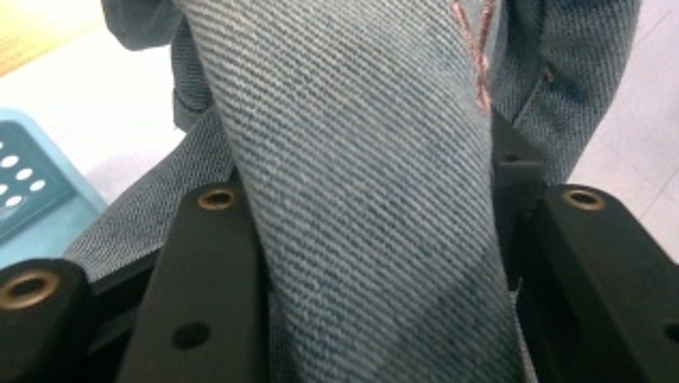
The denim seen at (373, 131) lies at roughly 6.8 cm from the camera.
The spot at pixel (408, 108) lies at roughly 6.9 cm from the camera.
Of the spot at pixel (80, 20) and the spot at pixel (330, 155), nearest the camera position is the spot at pixel (330, 155).
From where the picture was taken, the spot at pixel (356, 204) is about 6.9 cm away.
